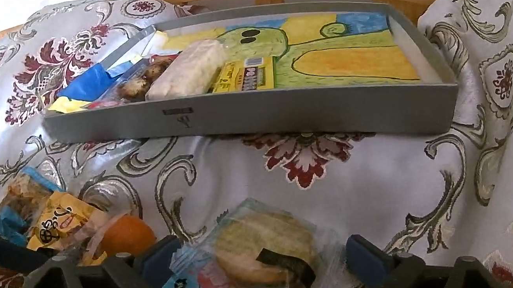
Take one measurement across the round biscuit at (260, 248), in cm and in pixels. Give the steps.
Real span ≈ 4.7 cm
Endpoints: (214, 250), (313, 247)
Span in the image = √((313 − 214)² + (250 − 247)²) = 99 px
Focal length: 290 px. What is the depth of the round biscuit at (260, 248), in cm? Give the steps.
Distance = focal length × real span / span in the image = 290 × 4.7 / 99 = 13.8 cm
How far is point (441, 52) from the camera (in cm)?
22.3
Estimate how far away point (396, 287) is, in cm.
6.9
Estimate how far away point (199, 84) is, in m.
0.219
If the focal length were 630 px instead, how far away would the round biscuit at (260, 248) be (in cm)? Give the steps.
Distance = focal length × real span / span in the image = 630 × 4.7 / 99 = 29.9 cm
